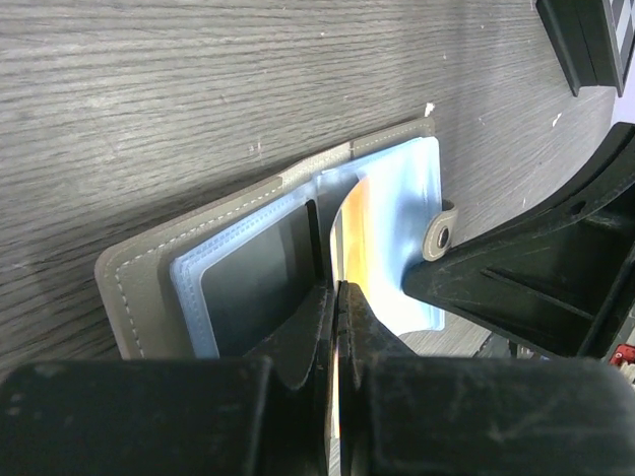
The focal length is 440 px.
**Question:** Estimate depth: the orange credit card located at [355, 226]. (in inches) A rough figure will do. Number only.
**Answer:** 7

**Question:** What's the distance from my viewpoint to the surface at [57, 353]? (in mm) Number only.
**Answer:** 103

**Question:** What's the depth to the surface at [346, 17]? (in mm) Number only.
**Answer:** 152

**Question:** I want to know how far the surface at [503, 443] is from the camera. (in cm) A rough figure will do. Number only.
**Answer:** 3

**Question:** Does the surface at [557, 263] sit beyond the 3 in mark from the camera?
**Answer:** yep

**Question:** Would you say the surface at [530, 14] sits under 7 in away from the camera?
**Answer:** nope

